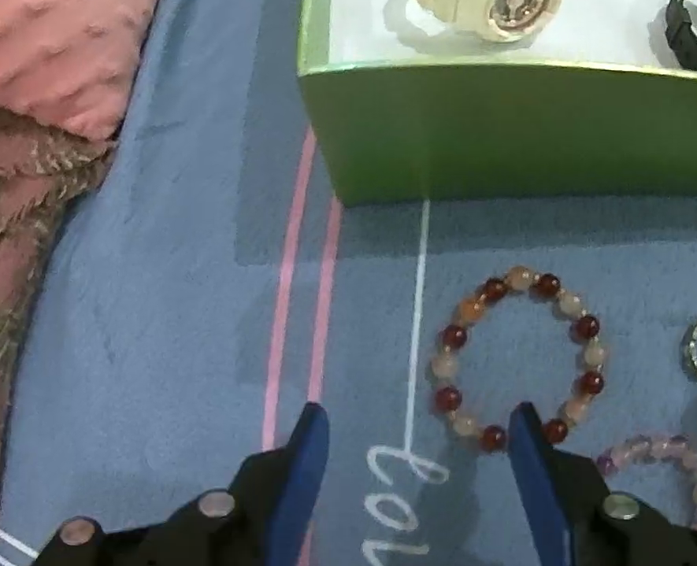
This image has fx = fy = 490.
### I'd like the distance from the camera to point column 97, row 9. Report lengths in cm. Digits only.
15.7

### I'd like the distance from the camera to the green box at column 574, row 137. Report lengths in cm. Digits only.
12.2

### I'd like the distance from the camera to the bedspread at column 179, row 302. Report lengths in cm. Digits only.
16.8

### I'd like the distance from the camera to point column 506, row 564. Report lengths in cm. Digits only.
13.1

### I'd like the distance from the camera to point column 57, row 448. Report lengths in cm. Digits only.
16.1

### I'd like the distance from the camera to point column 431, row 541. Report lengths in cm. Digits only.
13.7

